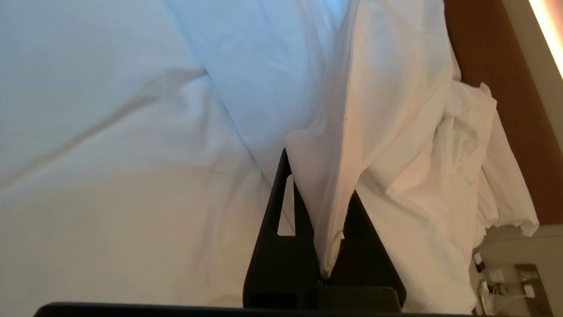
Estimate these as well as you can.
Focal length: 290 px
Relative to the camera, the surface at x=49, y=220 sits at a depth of 16 centimeters.
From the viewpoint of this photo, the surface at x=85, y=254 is 17 centimeters away.
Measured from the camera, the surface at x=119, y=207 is 19 centimeters away.
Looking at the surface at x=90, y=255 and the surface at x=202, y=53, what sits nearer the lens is the surface at x=90, y=255.
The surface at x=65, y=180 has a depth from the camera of 17 centimeters.
